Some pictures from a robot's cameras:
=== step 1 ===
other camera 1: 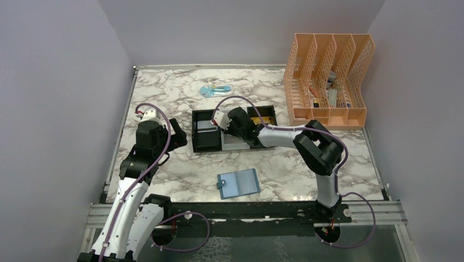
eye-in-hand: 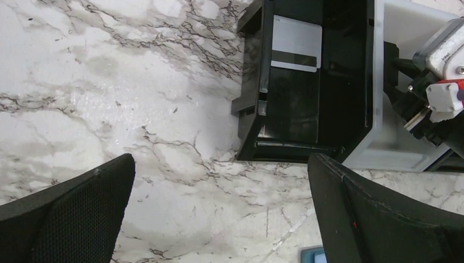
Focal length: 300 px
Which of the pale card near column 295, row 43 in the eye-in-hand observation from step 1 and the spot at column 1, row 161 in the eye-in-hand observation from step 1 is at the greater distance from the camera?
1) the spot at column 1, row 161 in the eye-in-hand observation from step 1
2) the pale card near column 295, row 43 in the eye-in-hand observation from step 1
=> 2
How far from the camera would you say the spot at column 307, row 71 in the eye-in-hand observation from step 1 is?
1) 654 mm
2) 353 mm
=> 2
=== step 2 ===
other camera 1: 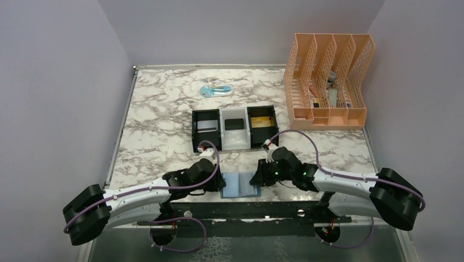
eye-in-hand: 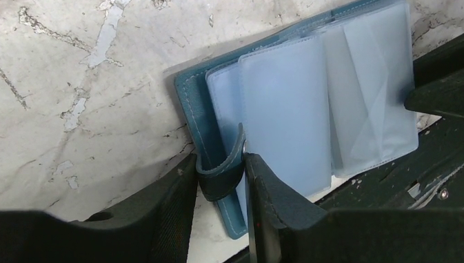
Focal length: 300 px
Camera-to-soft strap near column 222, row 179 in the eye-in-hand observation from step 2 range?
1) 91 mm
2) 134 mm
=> 2
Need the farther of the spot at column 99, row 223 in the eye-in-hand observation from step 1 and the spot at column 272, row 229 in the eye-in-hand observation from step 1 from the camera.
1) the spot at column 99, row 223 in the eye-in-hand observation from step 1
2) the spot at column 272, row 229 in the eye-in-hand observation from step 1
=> 2
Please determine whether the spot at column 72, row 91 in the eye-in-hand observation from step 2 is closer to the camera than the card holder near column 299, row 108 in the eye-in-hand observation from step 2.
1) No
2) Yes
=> 2
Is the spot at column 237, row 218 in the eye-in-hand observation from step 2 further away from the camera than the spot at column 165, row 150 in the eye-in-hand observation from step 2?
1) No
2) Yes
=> 2
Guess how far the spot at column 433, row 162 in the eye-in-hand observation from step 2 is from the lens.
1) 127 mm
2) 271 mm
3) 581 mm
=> 2
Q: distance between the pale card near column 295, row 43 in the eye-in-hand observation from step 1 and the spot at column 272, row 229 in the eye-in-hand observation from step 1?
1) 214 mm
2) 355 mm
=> 1
